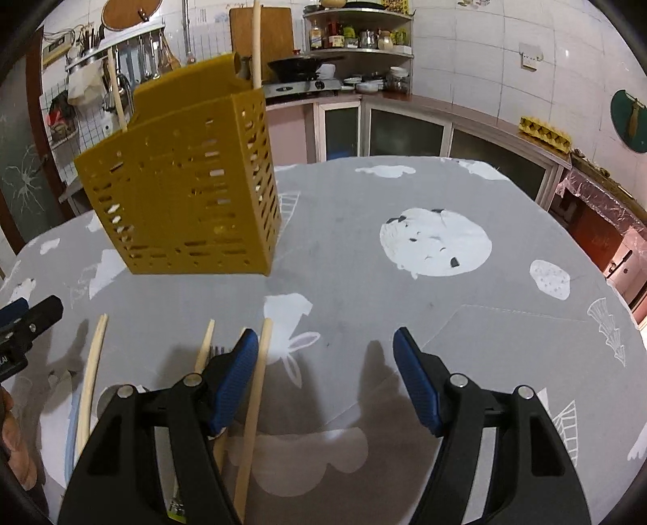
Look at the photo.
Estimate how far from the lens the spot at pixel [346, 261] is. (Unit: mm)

191mm

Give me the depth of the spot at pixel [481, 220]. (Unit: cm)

23.0cm

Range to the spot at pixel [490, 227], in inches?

8.7in

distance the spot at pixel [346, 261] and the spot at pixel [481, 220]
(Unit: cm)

16.4cm

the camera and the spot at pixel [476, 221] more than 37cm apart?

no

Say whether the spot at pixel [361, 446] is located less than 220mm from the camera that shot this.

yes

